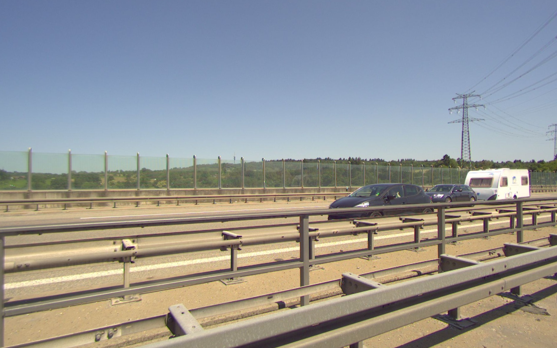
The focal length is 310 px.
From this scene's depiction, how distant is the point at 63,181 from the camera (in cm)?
1911

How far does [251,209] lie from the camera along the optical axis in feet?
56.2

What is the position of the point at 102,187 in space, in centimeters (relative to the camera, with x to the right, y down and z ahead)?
(-1162, 86, 2021)

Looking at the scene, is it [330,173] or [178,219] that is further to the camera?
[330,173]

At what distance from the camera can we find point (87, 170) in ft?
64.8

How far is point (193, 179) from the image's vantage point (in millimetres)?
23528

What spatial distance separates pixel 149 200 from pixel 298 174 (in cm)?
1320

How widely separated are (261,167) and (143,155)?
380 inches

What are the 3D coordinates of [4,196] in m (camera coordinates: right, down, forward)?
(-15.69, 1.25, 17.44)

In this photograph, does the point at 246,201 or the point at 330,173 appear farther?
the point at 330,173

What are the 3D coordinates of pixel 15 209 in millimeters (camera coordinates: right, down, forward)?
(-14733, 1890, 17023)

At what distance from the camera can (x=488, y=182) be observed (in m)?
23.8

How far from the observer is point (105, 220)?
12091mm

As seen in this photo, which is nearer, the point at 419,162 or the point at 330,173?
the point at 330,173

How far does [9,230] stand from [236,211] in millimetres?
8945

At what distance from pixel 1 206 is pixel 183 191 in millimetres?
10334

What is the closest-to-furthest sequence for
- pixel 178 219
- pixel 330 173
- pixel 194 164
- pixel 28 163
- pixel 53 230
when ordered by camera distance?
pixel 53 230 → pixel 178 219 → pixel 28 163 → pixel 194 164 → pixel 330 173

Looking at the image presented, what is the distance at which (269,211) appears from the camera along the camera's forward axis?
625 inches

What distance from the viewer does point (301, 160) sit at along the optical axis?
94.3 ft

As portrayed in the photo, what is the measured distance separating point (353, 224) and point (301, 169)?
22958 millimetres

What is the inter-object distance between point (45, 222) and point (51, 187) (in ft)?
27.5

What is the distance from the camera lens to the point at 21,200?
16965 millimetres

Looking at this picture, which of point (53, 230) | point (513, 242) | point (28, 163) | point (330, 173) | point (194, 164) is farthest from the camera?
point (330, 173)
